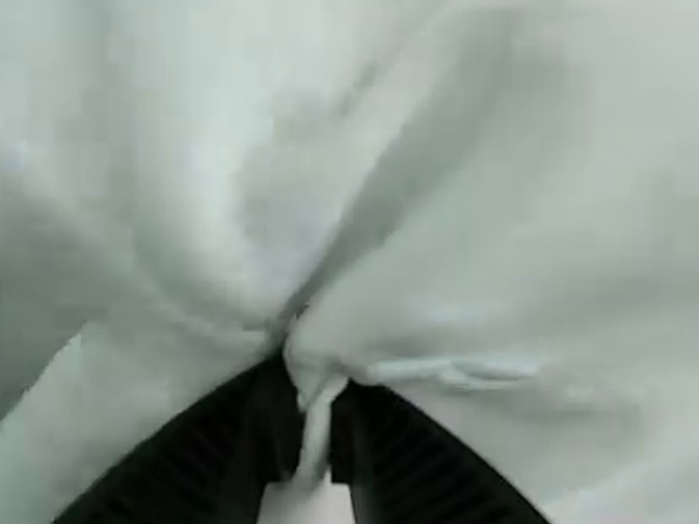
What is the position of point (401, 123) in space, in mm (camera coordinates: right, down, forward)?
(10, -25, 141)

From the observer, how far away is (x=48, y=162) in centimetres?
13.5

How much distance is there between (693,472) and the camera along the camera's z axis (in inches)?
7.24

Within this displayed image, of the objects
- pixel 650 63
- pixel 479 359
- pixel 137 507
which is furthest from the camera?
pixel 479 359

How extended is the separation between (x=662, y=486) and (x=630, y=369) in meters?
0.037

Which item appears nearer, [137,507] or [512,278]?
[137,507]

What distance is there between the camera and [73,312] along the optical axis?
0.151 m

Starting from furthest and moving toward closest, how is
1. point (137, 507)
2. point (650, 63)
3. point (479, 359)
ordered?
point (479, 359)
point (650, 63)
point (137, 507)

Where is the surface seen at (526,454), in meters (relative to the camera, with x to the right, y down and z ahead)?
(0.041, 0.045, 0.176)

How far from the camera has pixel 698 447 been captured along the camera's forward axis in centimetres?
17.9

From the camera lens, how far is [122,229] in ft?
0.462

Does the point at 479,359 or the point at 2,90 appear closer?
the point at 2,90

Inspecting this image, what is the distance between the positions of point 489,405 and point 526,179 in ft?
0.176

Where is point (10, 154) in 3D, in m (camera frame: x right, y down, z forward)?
(-0.059, -0.019, 0.134)

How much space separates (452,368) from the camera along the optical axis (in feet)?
0.535

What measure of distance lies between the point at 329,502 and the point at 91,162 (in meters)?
0.095

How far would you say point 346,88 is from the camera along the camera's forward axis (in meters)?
0.136

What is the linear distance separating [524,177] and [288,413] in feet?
0.216

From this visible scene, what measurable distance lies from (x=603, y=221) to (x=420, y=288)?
0.127 ft

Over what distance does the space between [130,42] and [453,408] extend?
100 millimetres

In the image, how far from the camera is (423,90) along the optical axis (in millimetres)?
139

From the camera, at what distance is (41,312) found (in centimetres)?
14.1
